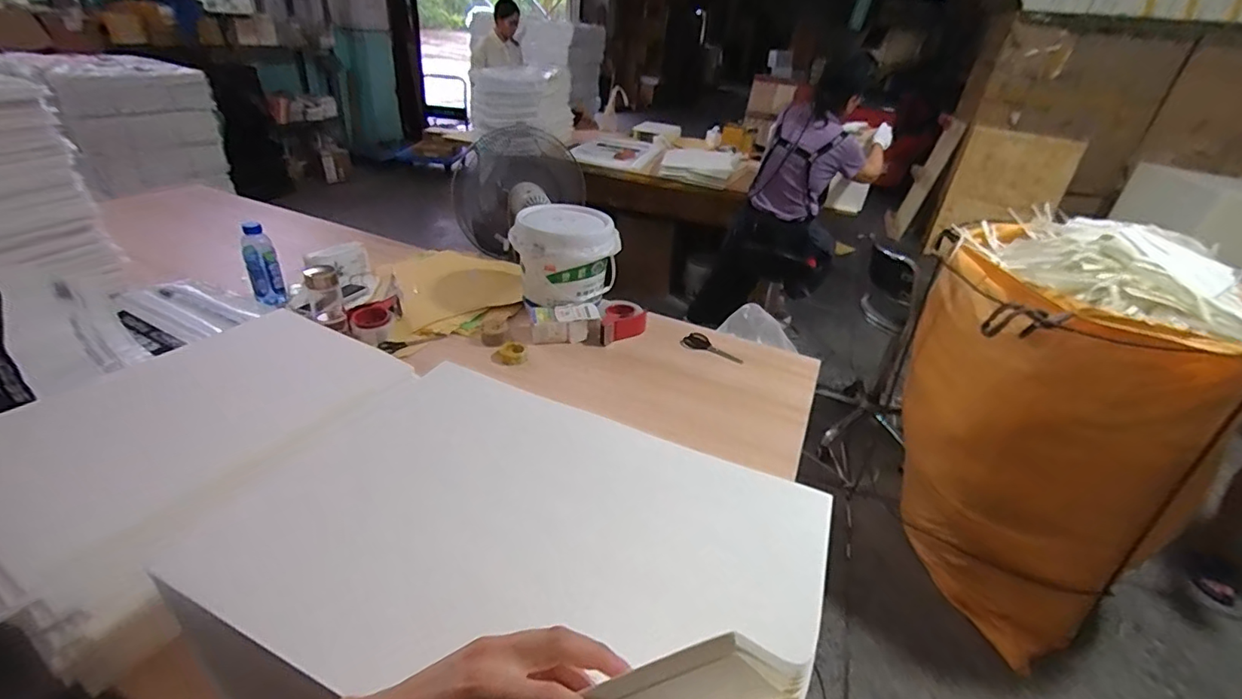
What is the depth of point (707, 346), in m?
1.36
